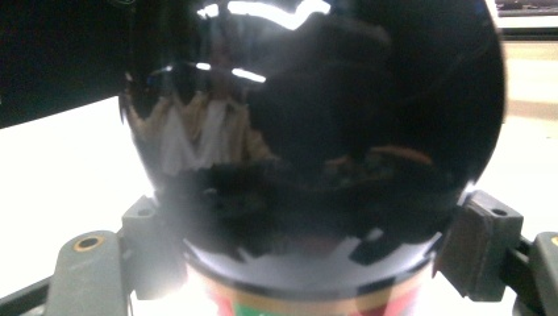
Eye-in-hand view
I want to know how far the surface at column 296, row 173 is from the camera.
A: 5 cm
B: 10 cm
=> A
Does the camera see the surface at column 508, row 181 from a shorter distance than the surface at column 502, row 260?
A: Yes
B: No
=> B
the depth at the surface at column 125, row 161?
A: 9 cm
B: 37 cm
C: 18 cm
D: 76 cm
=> B
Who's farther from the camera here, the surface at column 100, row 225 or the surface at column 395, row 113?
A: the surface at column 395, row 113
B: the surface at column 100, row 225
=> B
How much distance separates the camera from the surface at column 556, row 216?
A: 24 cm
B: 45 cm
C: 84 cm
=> A
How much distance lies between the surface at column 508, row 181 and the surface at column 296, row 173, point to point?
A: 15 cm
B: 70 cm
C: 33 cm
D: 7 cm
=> C
